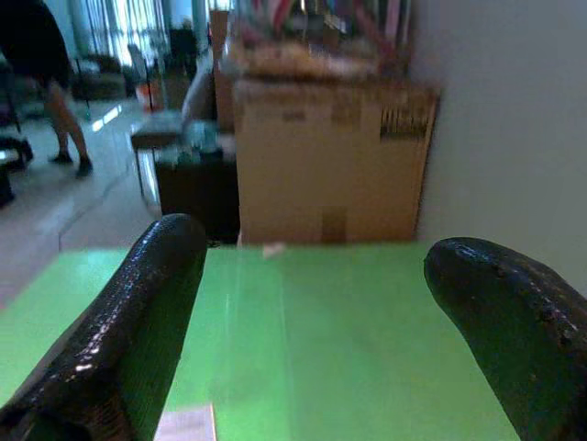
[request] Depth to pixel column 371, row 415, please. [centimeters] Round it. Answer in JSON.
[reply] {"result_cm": 34}
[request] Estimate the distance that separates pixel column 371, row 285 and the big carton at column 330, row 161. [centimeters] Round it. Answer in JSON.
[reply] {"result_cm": 21}
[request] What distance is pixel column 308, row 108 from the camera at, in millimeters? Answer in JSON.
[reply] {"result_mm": 568}
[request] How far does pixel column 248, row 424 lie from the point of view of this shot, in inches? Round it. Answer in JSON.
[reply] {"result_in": 13}
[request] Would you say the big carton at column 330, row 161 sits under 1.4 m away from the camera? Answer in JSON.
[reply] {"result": true}
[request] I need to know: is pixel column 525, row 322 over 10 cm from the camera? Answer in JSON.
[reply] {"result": false}
